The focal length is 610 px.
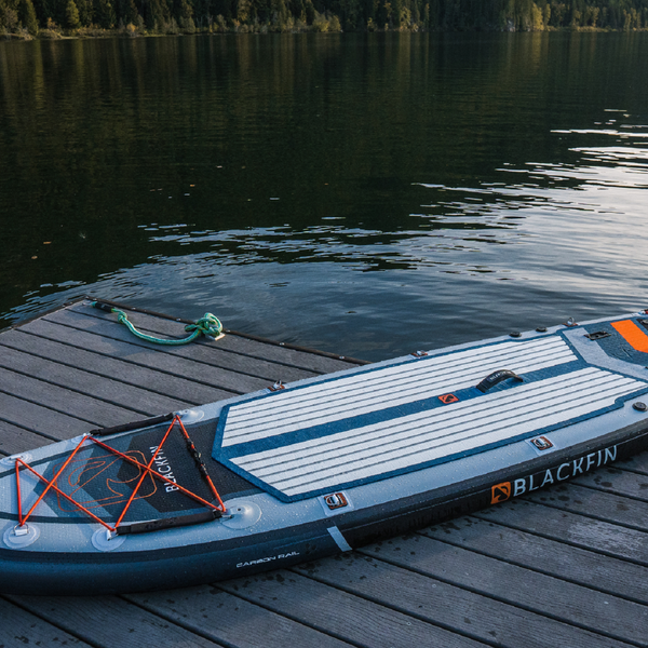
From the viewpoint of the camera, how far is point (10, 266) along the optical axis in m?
9.27

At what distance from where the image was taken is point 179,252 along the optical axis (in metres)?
9.89

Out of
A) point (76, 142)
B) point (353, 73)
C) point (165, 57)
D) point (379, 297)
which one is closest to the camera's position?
point (379, 297)

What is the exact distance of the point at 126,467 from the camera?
11.6ft

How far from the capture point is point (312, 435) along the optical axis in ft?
12.3

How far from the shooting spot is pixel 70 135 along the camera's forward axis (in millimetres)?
18562

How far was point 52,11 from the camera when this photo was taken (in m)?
68.2

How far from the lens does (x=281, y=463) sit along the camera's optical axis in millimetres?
3539

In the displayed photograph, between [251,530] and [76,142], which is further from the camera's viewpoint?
[76,142]

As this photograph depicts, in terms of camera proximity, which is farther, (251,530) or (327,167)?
(327,167)

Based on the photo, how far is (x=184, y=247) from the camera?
10070 mm

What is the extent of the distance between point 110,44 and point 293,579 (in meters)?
67.2

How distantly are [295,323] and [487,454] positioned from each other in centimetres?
421

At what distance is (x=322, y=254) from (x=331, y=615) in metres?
7.27

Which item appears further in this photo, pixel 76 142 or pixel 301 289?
pixel 76 142

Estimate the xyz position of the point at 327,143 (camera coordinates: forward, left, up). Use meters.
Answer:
(17.34, -0.11, 5.16)

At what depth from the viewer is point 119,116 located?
21.8m

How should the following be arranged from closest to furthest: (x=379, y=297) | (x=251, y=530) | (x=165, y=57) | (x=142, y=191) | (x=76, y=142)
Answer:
(x=251, y=530)
(x=379, y=297)
(x=142, y=191)
(x=76, y=142)
(x=165, y=57)

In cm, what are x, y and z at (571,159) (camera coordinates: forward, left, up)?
(1623, -662, 440)

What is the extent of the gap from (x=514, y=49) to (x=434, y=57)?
1360 cm

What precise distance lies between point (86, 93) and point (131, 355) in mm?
25418

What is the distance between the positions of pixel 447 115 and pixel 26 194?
48.0 ft

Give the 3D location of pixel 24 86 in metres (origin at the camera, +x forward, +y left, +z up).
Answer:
(28.70, 14.15, 11.19)
